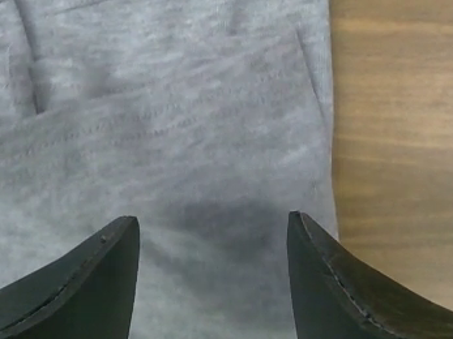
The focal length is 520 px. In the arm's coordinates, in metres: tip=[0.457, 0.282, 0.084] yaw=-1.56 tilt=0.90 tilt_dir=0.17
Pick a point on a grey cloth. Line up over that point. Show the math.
Grey cloth: at (75, 33)
Where the gripper would land: (237, 213)
Error right in the image ≈ -0.061 m
Error up in the image ≈ 0.069 m
Image right, in the arm's axes = (cos(yaw), sin(yaw)) = (cos(-1.56), sin(-1.56)) = (0.011, -1.000)
Image up, in the arm's axes = (-sin(yaw), cos(yaw)) = (1.000, 0.011)
Move = error right × image right + error up × image up = -0.061 × (0.011, -1.000) + 0.069 × (1.000, 0.011) = (0.068, 0.062) m
New position = tip + move = (0.457, 0.282) + (0.068, 0.062) = (0.525, 0.344) m
Length of the move = √(0.068² + 0.062²) = 0.092 m
Lined up to begin with (within 0.02 m)? 0.092 ≥ 0.02, so no
